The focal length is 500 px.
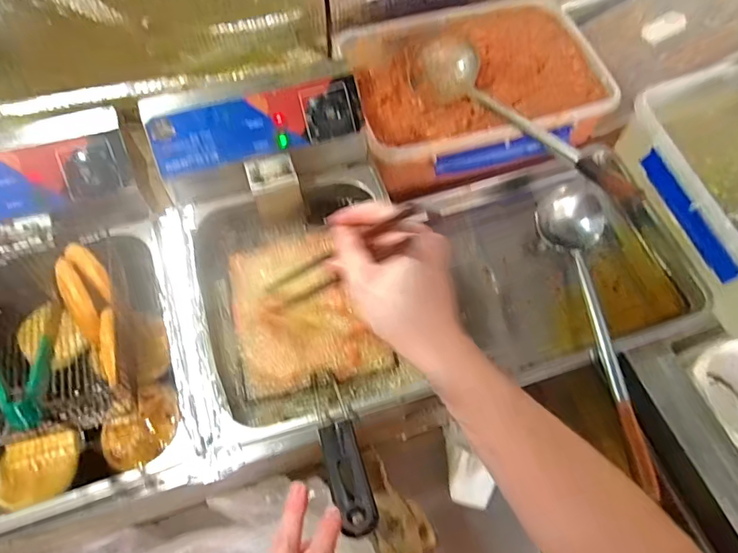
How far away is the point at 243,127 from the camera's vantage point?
61.2 cm

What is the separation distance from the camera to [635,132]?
0.81 metres

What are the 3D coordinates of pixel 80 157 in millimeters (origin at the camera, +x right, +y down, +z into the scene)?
(-333, -137, 581)

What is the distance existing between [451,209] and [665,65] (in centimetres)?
45.6

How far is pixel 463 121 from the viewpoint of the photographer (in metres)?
0.80

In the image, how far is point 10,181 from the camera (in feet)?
1.85

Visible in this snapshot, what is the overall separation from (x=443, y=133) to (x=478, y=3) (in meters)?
0.27

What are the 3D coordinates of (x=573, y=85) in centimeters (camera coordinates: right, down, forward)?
(33.0, -30.9, 82.6)

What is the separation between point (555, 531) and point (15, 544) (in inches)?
24.53

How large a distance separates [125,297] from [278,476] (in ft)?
0.95

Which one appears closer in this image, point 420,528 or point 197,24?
point 420,528

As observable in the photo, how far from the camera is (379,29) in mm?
863

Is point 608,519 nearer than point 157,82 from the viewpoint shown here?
Yes

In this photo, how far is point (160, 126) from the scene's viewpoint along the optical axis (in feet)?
1.96

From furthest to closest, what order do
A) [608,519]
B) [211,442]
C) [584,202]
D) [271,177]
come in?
[584,202], [271,177], [211,442], [608,519]

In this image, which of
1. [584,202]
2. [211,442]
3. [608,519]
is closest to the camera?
[608,519]

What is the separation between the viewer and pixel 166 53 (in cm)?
82.8

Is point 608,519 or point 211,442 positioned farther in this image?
point 211,442

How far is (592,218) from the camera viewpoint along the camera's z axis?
81.0 centimetres

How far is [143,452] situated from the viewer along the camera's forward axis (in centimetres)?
55.8

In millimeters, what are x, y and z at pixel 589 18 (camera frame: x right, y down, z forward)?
(427, -501, 995)

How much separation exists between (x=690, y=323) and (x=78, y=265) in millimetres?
852

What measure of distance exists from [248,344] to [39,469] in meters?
0.26
